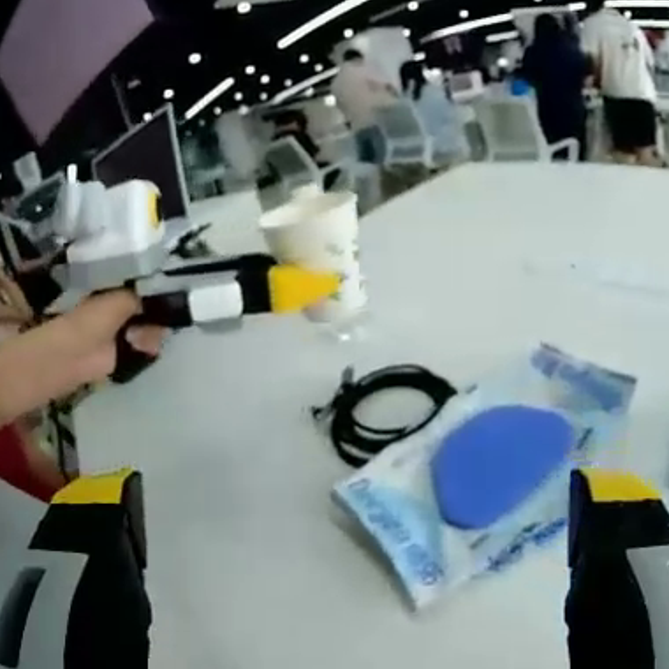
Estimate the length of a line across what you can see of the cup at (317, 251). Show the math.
Real size ≈ 5.6 cm
Opposite edges: (274, 255), (358, 248)
Size in the image = √((358 − 274)² + (255 − 248)²) = 84 px
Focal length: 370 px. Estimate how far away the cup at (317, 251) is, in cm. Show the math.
Depth = focal length × real size / size in the image = 370 × 5.6 / 84 = 24.7 cm
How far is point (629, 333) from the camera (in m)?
0.282
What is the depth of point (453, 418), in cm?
26.5
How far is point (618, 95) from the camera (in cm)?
158.6
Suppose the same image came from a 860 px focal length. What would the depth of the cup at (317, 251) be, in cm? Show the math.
Depth = focal length × real size / size in the image = 860 × 5.6 / 84 = 57.3 cm
